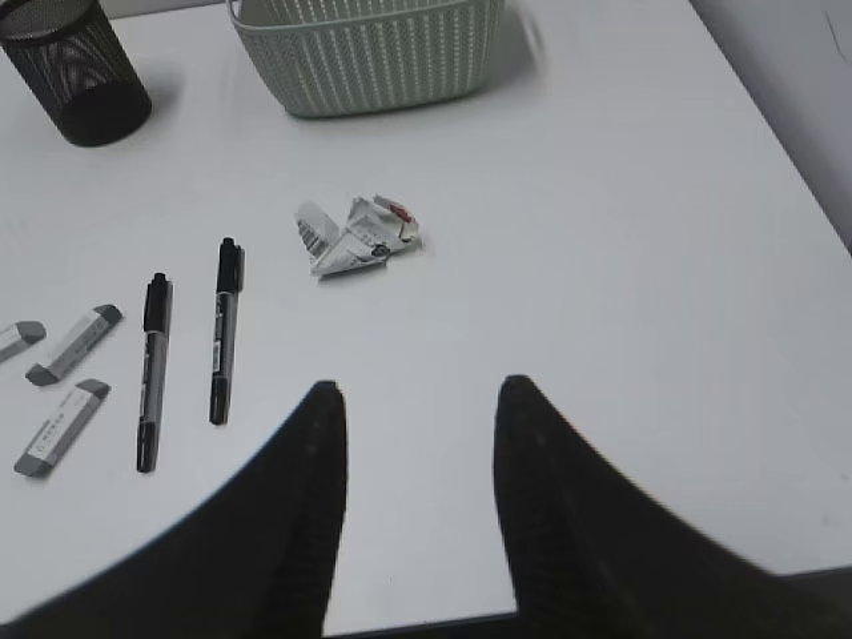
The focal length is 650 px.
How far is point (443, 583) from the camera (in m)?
0.318
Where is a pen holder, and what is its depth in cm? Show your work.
Pixel: (79, 73)
Endpoints: (30, 87), (118, 40)
Size in pixels = sqrt((118 - 30)^2 + (87 - 40)^2) = 100 px
Physical size ≈ 7.4 cm
Depth = focal length * physical size / size in pixels = 650 * 7.4 / 100 = 48.1 cm
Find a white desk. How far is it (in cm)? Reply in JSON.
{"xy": [639, 266], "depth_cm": 41.2}
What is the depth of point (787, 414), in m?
0.350
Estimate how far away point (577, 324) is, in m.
0.393
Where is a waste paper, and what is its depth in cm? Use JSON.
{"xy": [353, 236], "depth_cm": 43.2}
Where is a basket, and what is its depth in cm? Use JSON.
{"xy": [366, 51], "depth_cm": 47.0}
